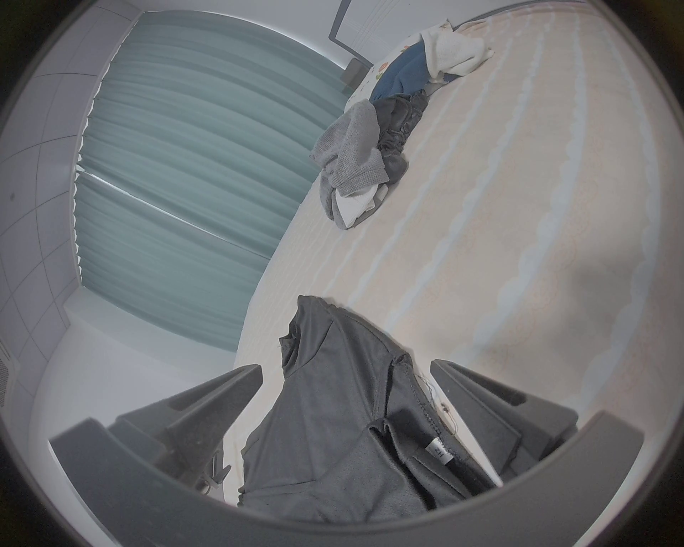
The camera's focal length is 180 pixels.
Give me the direct distance from the surface at (327, 228) to the surface at (425, 302). Answer: 36 centimetres.
What's the distance to the surface at (425, 302) from the camera position? Answer: 16 centimetres.
How far apart, point to point, are the surface at (205, 366) and the surface at (181, 271)? Answer: 128 centimetres.
For this image, is the surface at (205, 366) less than 100 centimetres away from the camera? Yes or no? Answer: No.
closer one? the surface at (398, 342) / the surface at (224, 344) Answer: The surface at (398, 342).
